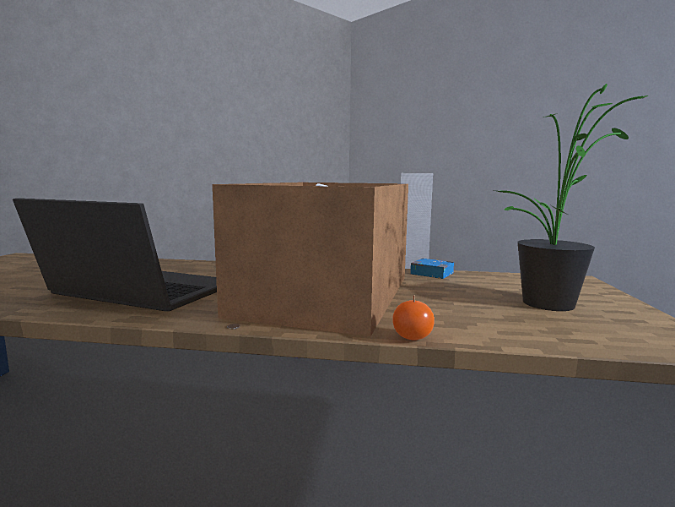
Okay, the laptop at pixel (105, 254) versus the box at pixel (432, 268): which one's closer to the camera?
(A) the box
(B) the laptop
B

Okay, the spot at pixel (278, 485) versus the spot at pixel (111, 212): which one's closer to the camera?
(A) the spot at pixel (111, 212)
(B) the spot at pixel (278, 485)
A

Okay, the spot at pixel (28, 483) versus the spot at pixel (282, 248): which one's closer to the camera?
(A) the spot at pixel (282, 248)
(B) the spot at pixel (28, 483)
A

